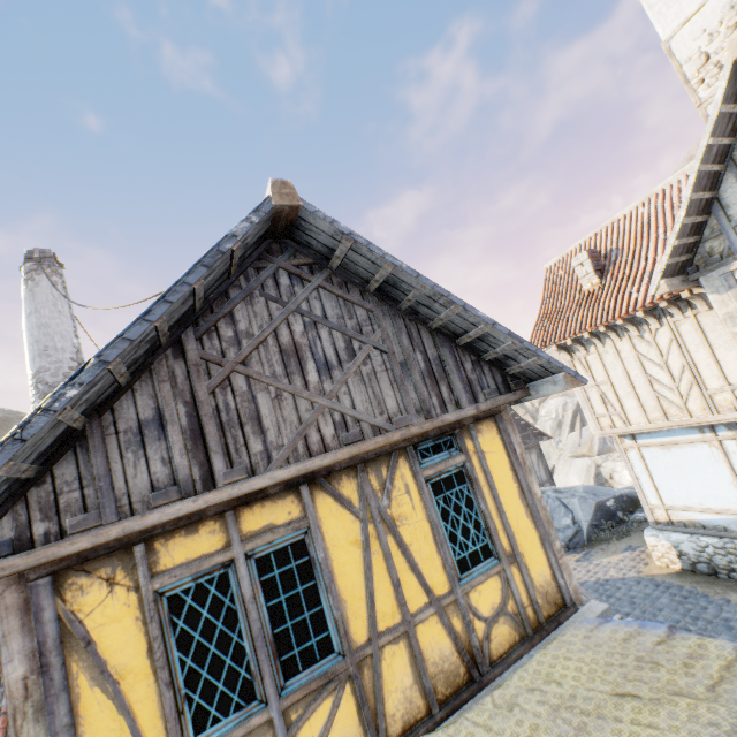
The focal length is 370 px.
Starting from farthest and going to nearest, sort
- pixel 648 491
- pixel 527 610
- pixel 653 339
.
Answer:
1. pixel 648 491
2. pixel 653 339
3. pixel 527 610

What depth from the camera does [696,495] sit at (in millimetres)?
9617

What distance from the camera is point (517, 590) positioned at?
187 inches

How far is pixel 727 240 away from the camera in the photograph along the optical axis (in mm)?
6789

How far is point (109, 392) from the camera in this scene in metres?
3.27

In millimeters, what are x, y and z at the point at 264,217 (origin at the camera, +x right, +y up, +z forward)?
(-1089, 1582, 3850)

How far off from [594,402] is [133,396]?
11.7 m

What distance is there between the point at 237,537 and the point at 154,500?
2.88 ft

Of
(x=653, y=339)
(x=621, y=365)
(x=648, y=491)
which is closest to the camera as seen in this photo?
(x=653, y=339)

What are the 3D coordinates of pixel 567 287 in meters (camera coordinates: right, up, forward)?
(6.46, 2.64, 11.99)

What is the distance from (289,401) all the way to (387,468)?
58.7 inches

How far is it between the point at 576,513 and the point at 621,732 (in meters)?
12.9

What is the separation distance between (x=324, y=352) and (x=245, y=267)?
1325 millimetres

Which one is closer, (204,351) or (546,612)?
(204,351)

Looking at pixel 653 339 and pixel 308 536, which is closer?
pixel 308 536

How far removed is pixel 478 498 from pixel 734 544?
28.8ft

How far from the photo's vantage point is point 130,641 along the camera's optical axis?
10.3ft

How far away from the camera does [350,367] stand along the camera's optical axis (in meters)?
4.43

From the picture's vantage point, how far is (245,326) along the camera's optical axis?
4.09m

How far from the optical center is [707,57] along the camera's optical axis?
787 centimetres

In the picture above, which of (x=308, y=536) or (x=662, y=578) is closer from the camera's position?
(x=308, y=536)

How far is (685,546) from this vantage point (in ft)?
32.5

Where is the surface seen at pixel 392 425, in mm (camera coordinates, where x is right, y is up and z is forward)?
(283, -684, 4422)
